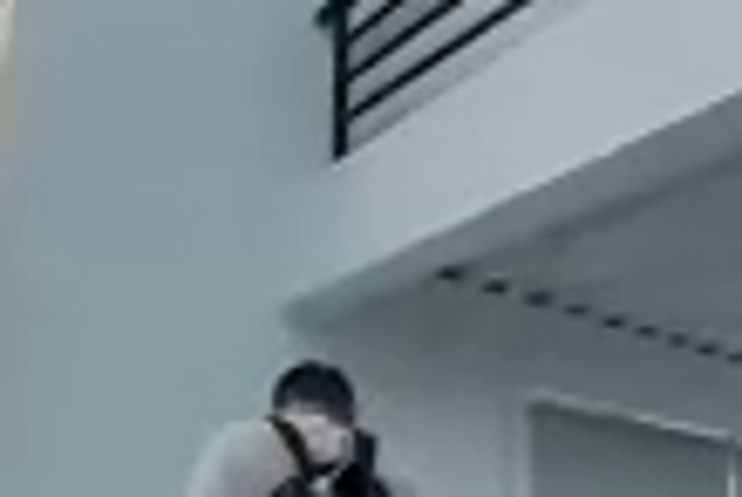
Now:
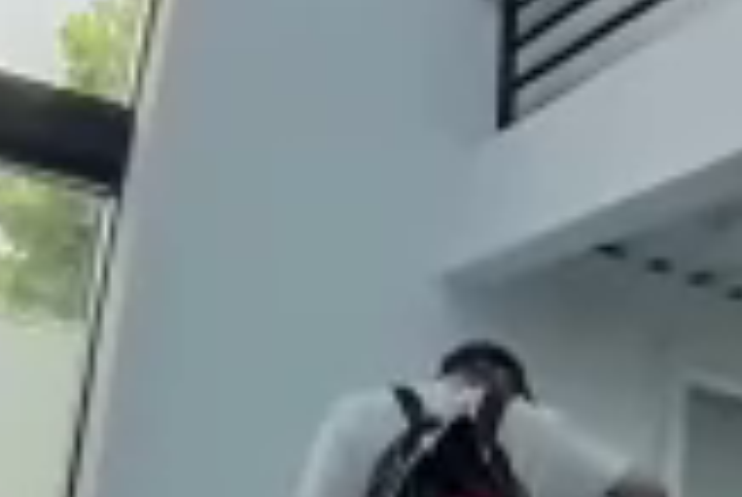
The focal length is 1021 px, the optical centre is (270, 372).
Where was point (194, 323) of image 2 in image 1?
[36, 363]
